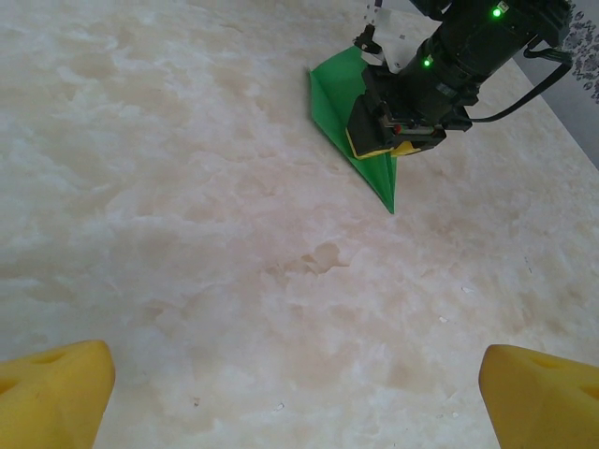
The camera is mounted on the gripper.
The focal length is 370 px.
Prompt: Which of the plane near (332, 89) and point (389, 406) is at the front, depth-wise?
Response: point (389, 406)

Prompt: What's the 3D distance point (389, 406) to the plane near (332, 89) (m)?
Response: about 0.330 m

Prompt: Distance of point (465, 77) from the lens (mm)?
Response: about 280 mm

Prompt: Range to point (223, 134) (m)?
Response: about 0.356 m

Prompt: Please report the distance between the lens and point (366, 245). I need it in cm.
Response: about 35.4 cm

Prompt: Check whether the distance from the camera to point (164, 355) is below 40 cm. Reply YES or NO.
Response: YES

